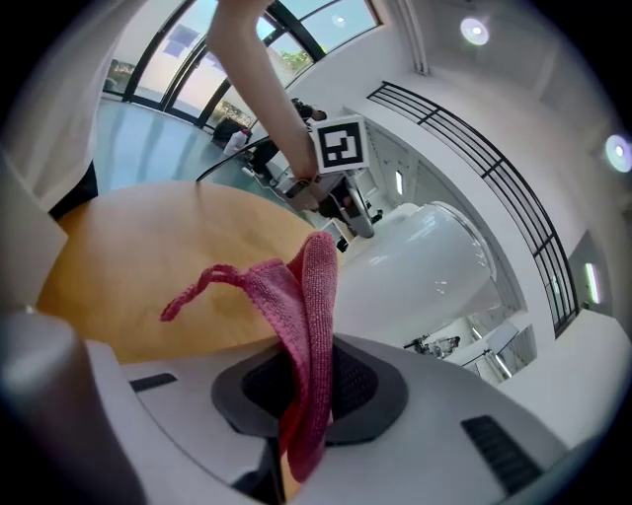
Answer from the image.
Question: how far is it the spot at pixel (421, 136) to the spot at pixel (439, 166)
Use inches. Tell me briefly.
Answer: Between the spot at pixel (421, 136) and the spot at pixel (439, 166), the distance is 26.3 in.

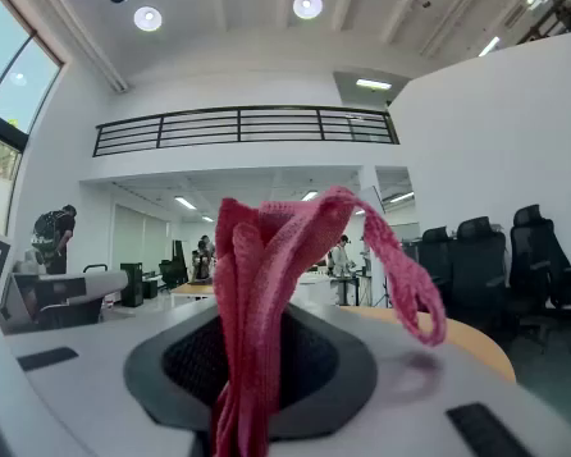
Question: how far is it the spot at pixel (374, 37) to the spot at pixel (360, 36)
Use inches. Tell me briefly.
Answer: Between the spot at pixel (374, 37) and the spot at pixel (360, 36), the distance is 16.7 in.

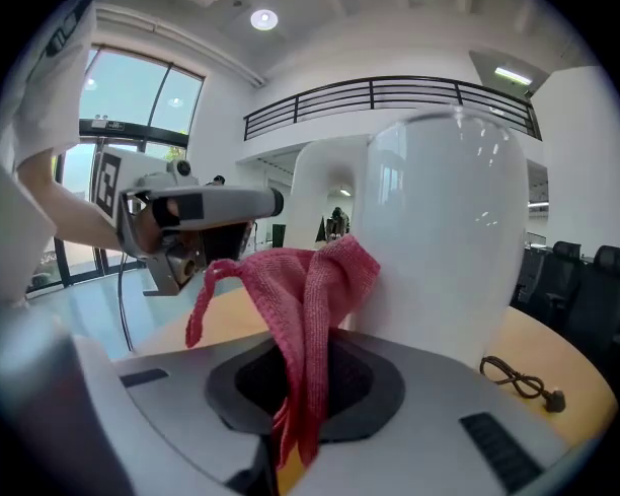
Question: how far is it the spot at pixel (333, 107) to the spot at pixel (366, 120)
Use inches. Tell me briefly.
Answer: Between the spot at pixel (333, 107) and the spot at pixel (366, 120), the distance is 30.6 in.

